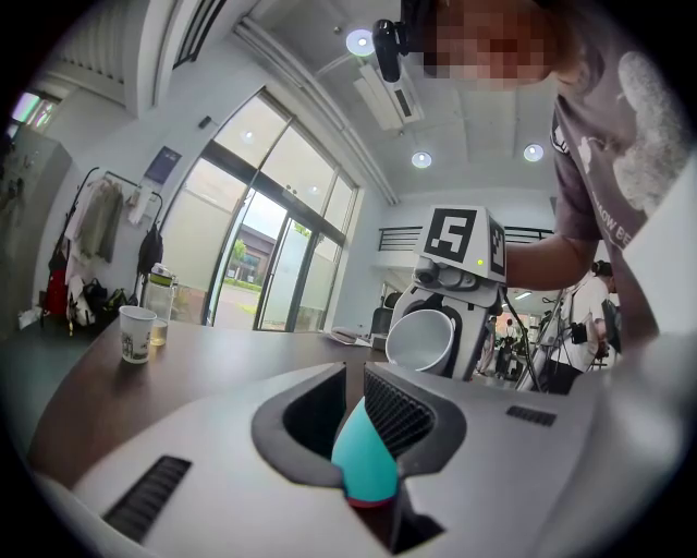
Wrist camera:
Point (302,210) appears at a camera distance of 3.00 m.
The distance from point (302,210) to point (303,308) is 1.99 m.
The picture puts point (303,308) at a depth of 3.34 m.
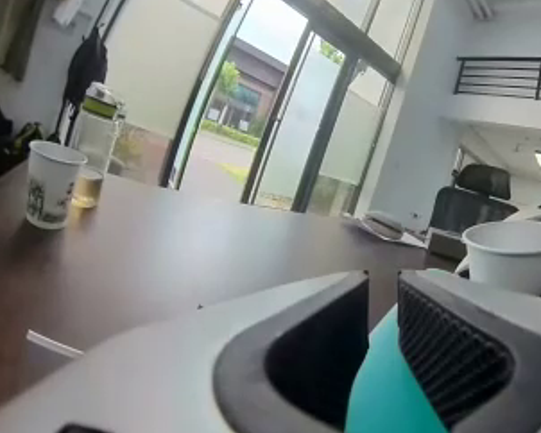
Point (348,201) appears at a camera distance of 3.78 m.
The distance from point (128,95) to point (348,201) is 2.92 m.
The picture puts point (128,95) at a depth of 2.29 m.
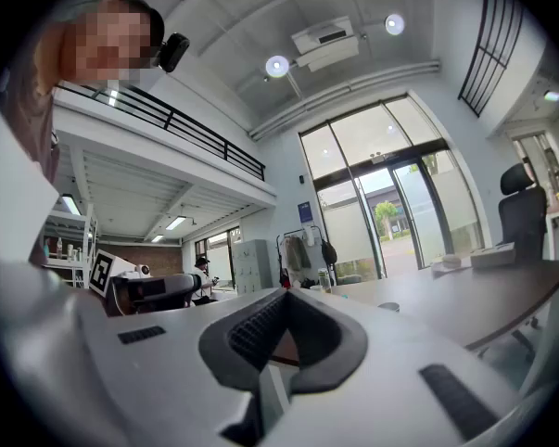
Point (249,219) appears at a camera distance of 4.00 m.
The distance from point (337,157) to point (338,132) is 0.78 m.
The picture puts point (242,105) at a depth of 3.24 m.
